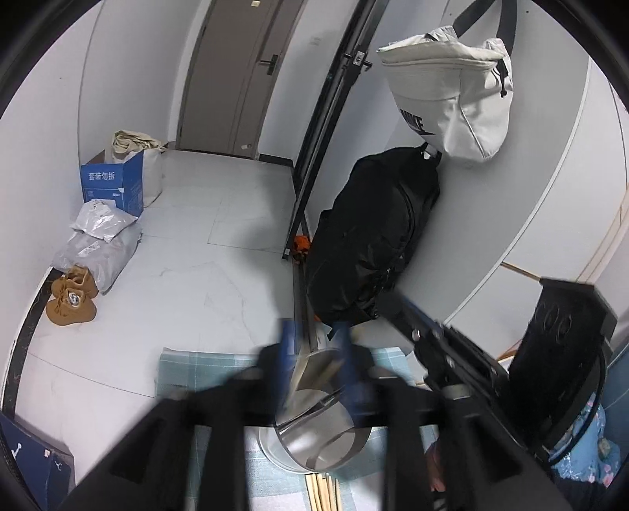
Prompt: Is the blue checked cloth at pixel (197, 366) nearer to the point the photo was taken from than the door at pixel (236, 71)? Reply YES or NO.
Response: YES.

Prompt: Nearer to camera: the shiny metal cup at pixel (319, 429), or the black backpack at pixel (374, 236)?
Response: The shiny metal cup.

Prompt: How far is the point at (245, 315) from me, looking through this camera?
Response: About 0.902m.

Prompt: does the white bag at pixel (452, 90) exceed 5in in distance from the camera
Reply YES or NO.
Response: YES.

